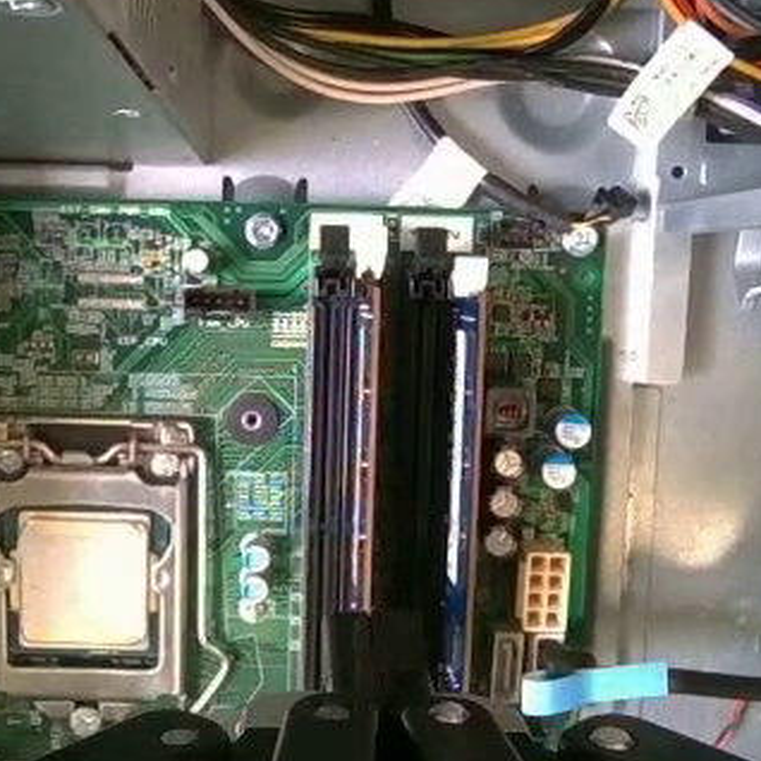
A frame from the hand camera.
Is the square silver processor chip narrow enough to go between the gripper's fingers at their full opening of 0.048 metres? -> yep
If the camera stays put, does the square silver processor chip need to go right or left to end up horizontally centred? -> right
